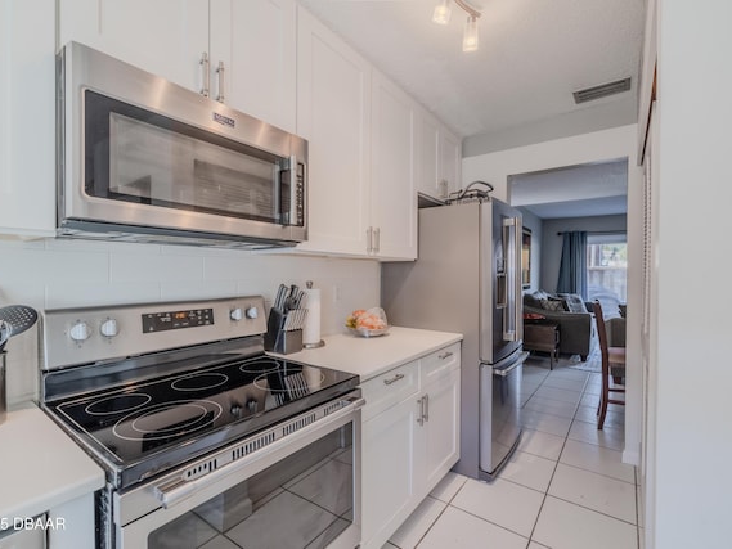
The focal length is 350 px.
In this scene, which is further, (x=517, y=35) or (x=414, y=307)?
(x=414, y=307)

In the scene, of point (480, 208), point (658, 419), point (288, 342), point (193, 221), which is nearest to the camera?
point (658, 419)

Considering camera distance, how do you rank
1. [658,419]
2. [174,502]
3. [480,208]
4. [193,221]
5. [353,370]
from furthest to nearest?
[480,208], [353,370], [193,221], [658,419], [174,502]

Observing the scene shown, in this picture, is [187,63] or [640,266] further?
[640,266]

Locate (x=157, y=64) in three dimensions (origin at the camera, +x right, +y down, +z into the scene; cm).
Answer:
(-62, -62, 107)

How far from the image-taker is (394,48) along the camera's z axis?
1819 millimetres

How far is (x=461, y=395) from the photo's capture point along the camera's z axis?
214 centimetres

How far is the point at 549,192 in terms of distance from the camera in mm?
5170

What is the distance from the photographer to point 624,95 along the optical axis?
7.46ft

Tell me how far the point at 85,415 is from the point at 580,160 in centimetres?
298

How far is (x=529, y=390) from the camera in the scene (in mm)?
3770

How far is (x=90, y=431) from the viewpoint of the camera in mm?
856

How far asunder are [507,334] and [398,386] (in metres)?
0.99

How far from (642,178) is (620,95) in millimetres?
576

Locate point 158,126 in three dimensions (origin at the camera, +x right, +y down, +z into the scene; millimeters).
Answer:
(-585, -419, 1017)

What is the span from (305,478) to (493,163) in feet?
8.57

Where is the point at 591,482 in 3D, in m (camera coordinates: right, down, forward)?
(1.34, 1.24, 2.07)

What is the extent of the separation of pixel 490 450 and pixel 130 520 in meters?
1.91

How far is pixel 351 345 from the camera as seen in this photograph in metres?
1.84

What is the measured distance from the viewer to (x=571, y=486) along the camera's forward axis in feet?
6.67

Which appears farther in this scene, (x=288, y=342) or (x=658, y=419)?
(x=288, y=342)

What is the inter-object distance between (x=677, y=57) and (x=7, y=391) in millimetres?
1986

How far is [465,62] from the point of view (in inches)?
76.3
